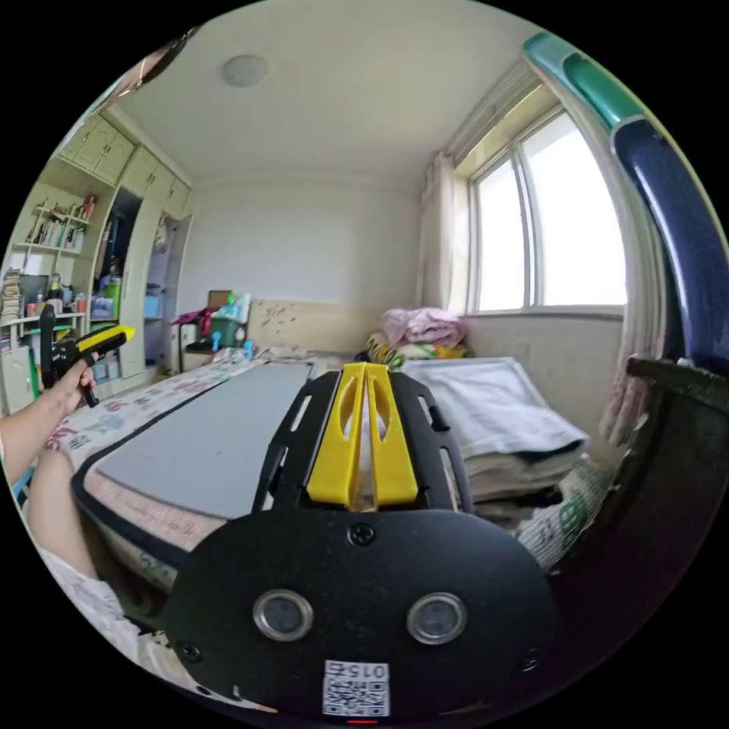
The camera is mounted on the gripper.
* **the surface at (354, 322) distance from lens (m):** 3.6
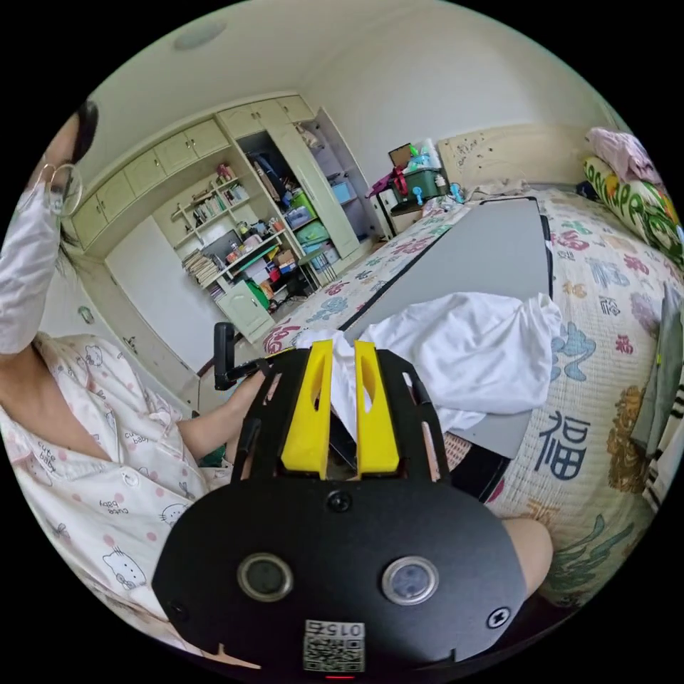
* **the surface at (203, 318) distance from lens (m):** 3.6
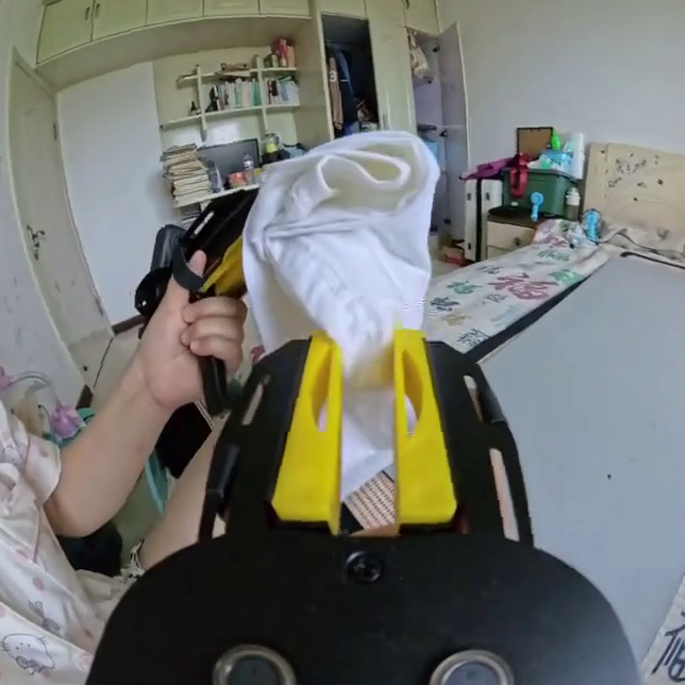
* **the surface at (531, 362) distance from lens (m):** 0.7
